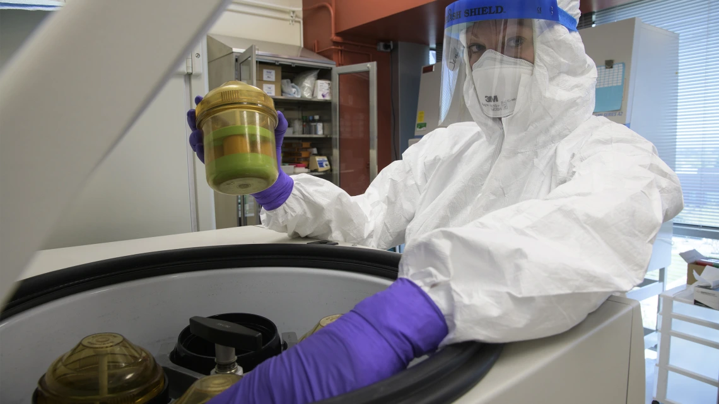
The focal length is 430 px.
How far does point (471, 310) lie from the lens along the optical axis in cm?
44

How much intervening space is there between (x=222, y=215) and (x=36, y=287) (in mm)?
2845

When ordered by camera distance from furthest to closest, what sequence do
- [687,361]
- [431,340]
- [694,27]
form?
[694,27]
[687,361]
[431,340]

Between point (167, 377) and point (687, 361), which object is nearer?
point (167, 377)

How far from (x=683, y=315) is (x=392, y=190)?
1.35m

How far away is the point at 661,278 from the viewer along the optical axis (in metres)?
2.49

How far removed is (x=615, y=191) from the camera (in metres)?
0.58

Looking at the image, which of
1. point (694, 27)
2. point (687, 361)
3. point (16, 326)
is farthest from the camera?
point (694, 27)

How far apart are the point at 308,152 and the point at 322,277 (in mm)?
3146

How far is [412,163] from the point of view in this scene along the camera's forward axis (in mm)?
1323

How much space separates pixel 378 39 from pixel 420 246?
3859 mm

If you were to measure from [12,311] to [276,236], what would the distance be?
0.56 meters

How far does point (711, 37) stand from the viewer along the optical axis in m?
2.46

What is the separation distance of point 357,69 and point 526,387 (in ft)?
11.0

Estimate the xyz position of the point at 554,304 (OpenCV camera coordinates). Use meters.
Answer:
(0.21, 0.11, 0.47)

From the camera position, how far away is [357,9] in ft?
11.7

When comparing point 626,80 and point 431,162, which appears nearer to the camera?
point 431,162

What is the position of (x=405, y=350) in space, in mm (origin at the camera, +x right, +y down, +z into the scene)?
(49, 158, 458)

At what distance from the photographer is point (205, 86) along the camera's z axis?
1255mm

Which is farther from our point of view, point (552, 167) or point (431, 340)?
point (552, 167)

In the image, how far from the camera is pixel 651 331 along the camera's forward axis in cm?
258

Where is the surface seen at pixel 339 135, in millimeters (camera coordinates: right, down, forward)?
(-182, -592, 3820)

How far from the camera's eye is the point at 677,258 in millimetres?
2758
